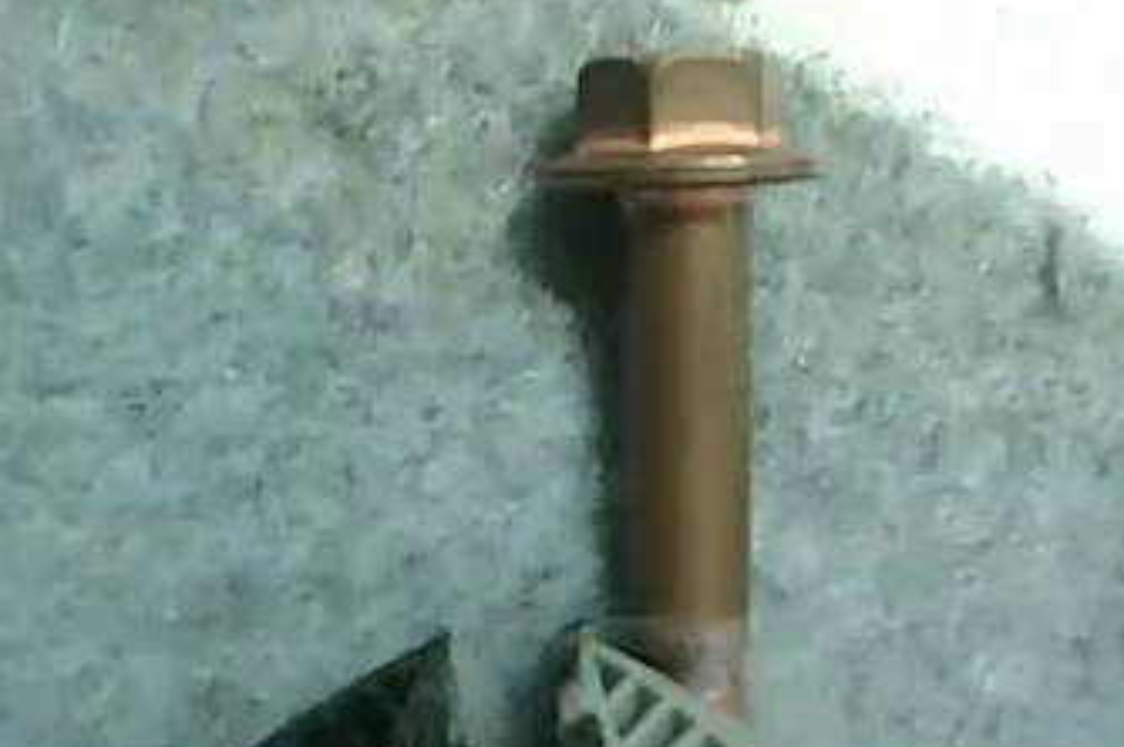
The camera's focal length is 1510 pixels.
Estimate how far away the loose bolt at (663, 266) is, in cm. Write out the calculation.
Actual span ≈ 4.3 cm
Endpoints: (619, 595), (692, 54)
Span in the image = √((692 − 619)² + (595 − 54)²) = 546 px
Distance = focal length × actual span / span in the image = 1510 × 4.3 / 546 = 11.9 cm
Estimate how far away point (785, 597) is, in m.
0.129
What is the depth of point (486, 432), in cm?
11.9
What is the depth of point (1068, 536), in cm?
13.9
